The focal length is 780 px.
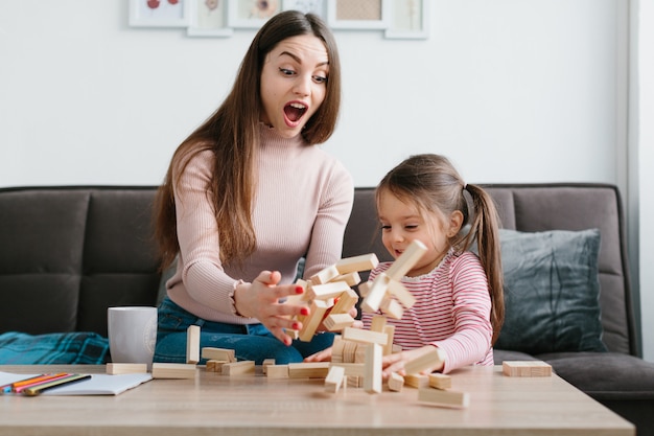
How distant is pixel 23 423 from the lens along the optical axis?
96 centimetres

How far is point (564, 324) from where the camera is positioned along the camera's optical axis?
8.38 ft

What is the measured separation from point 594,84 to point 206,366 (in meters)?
2.27

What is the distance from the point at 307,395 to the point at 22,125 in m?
2.40

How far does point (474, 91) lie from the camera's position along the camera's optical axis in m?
3.12

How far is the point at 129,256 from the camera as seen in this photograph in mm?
2762

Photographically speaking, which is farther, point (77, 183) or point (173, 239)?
point (77, 183)

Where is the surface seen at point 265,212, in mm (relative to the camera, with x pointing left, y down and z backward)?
(158, -14, -2010)

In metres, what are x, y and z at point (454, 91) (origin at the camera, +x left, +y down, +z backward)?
(-0.51, -0.51, -3.12)

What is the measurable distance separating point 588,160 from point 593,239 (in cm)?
59

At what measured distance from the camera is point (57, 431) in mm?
954

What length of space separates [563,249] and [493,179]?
573 mm

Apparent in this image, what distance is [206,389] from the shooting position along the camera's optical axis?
1212 millimetres

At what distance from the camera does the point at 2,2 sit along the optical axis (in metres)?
3.14

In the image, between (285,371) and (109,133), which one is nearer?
(285,371)

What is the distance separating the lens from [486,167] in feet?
10.2

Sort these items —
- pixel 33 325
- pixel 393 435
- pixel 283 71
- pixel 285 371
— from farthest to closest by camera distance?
1. pixel 33 325
2. pixel 283 71
3. pixel 285 371
4. pixel 393 435

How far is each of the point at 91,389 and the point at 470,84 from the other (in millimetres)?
2304

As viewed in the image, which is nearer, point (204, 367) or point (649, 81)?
point (204, 367)

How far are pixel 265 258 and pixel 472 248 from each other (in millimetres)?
837

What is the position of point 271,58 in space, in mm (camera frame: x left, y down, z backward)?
(140, -401, -1950)

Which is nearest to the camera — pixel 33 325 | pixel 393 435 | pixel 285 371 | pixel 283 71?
pixel 393 435

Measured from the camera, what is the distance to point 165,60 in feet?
10.2
